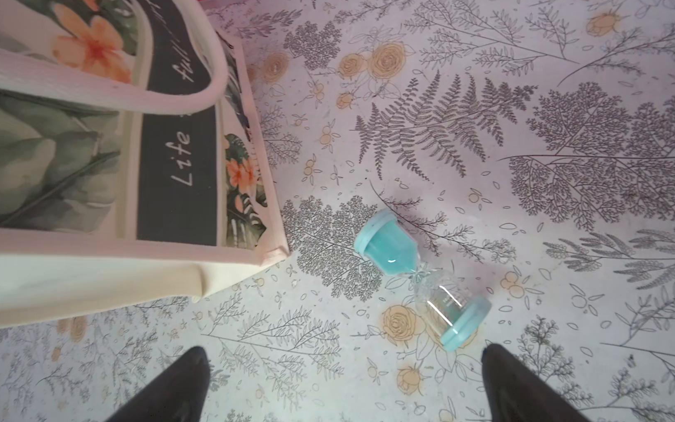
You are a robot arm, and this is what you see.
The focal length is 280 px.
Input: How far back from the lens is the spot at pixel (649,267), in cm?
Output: The spot at pixel (649,267) sits about 17.9 cm away.
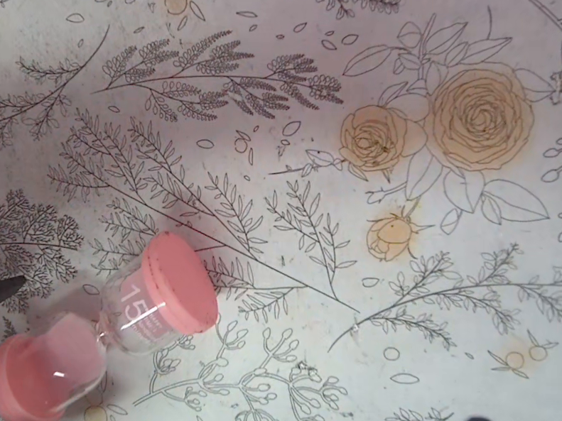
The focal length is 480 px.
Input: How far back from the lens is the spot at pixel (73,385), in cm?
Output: The spot at pixel (73,385) sits about 21.1 cm away.
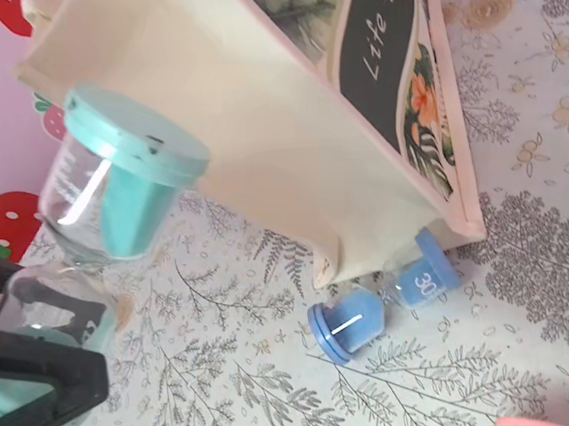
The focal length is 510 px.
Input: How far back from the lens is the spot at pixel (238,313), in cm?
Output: The spot at pixel (238,313) sits about 44.0 cm away.
